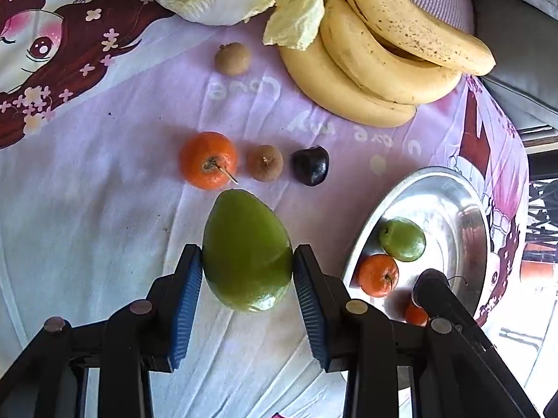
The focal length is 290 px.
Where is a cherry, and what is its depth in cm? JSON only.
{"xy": [309, 166], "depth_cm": 21.1}
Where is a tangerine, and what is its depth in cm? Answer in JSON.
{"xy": [208, 159], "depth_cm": 17.8}
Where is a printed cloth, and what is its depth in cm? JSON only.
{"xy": [56, 213], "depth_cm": 17.3}
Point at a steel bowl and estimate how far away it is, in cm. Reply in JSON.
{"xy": [466, 194], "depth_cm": 24.9}
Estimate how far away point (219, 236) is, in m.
0.117
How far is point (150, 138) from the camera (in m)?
0.196
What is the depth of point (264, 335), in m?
0.206
